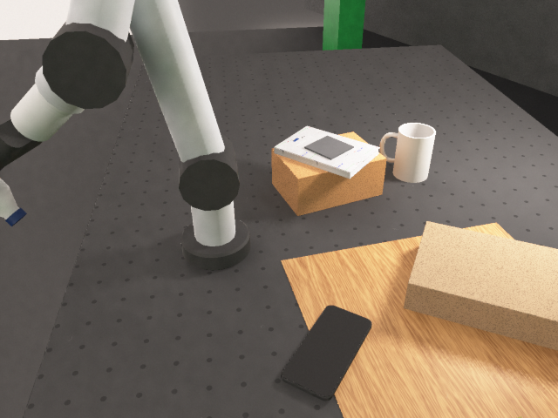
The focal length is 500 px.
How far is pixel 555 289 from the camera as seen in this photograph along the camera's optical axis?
738 mm

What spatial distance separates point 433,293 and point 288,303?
223 millimetres

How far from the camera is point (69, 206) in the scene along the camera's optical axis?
94.01 inches

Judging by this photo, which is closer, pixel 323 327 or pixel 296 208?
pixel 323 327

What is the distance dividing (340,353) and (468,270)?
243 mm

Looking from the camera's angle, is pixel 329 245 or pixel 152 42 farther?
pixel 329 245

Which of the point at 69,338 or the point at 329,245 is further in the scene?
the point at 329,245

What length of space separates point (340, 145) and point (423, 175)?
0.690 ft

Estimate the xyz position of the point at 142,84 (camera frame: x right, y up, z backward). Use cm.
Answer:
(-43.3, 39.5, -159.6)

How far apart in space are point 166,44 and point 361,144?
1.594 ft

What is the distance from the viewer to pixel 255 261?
883 mm

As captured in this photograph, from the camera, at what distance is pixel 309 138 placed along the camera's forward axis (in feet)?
3.439

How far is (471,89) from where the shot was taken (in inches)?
60.40

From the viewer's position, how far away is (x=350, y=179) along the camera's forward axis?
3.271ft

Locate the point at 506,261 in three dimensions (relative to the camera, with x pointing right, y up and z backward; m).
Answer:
(0.359, -0.083, -0.791)

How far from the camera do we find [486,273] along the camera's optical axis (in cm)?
76.8

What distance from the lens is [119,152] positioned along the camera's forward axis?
1.222 meters
